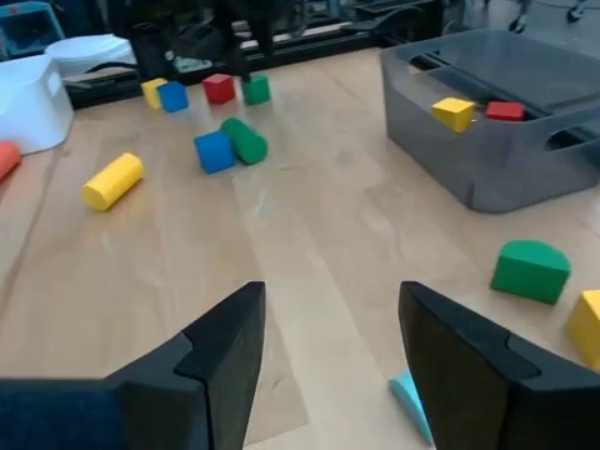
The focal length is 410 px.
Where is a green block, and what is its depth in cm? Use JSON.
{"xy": [533, 268], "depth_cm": 23.9}
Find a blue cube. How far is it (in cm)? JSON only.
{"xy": [213, 144], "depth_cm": 40.3}
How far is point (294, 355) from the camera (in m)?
0.242
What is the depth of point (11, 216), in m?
0.394
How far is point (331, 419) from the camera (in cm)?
20.9
